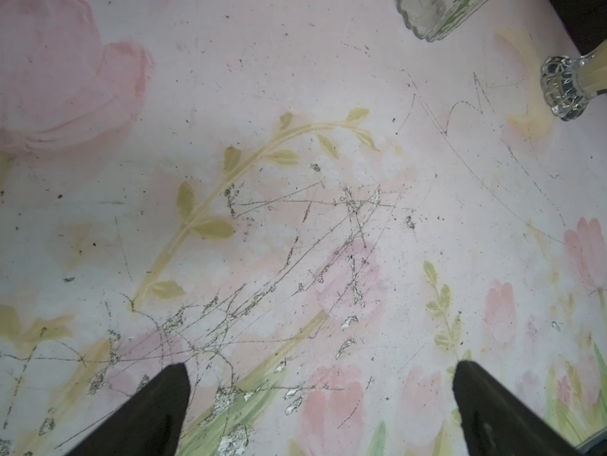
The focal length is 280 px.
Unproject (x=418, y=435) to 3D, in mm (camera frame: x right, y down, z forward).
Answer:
(106, 178, 259)

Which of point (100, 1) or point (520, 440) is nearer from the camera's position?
point (520, 440)

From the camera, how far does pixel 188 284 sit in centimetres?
20.8

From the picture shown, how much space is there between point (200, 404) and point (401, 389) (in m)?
0.171

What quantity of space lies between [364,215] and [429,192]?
0.085 metres

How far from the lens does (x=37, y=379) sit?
0.177 meters

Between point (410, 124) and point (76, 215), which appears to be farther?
point (410, 124)

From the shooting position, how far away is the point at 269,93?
0.789 feet

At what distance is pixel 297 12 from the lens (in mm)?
256

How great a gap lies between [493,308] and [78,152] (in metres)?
0.400

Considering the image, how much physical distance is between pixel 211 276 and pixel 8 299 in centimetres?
11.0

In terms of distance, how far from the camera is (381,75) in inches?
11.14

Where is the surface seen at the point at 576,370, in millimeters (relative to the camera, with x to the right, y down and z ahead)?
(352, 171, 349)

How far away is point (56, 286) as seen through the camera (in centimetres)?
18.3

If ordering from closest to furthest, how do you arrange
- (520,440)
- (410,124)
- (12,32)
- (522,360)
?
(520,440) < (12,32) < (410,124) < (522,360)

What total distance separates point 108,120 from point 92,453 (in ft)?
0.645

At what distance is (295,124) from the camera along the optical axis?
0.808 feet

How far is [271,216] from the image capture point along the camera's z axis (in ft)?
0.760

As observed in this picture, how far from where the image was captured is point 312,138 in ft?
0.823

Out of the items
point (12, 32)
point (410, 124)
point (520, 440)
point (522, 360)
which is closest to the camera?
point (520, 440)

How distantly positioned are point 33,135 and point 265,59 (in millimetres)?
168

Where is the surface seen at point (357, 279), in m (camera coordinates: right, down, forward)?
(0.049, 0.042, 0.253)

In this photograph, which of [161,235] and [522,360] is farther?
[522,360]
